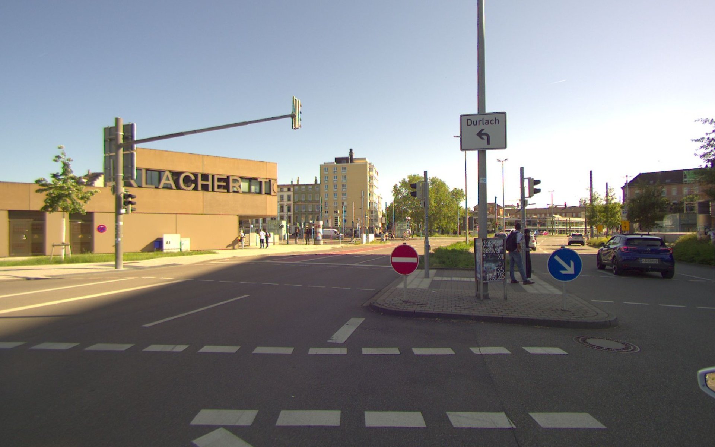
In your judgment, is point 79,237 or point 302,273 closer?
point 302,273

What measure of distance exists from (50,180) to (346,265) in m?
16.2

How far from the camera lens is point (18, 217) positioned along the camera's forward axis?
23493 millimetres

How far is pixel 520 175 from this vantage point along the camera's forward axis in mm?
11716

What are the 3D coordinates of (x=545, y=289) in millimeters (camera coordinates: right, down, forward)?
(4767, 1557, 9446)

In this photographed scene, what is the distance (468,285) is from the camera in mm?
9806

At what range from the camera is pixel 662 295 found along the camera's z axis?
887 centimetres

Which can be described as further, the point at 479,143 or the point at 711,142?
the point at 711,142

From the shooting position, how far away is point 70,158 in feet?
62.6

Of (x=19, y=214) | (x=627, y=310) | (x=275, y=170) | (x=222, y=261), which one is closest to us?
(x=627, y=310)

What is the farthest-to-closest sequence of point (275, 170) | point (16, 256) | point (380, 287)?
point (275, 170)
point (16, 256)
point (380, 287)

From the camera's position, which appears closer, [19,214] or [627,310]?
[627,310]

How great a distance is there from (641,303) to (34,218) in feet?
104

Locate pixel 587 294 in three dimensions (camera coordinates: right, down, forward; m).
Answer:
(5.50, 1.59, 8.87)

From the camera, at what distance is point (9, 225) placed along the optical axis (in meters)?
23.3

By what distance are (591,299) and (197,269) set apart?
1201 cm

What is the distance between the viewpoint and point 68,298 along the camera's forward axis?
758 centimetres

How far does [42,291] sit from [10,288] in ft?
4.55

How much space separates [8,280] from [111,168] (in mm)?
6912

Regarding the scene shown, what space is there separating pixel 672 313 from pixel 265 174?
99.8 feet

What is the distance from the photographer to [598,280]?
11667 millimetres

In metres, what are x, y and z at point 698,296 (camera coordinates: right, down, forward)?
(8.18, 1.64, 8.87)

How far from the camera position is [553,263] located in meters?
6.73
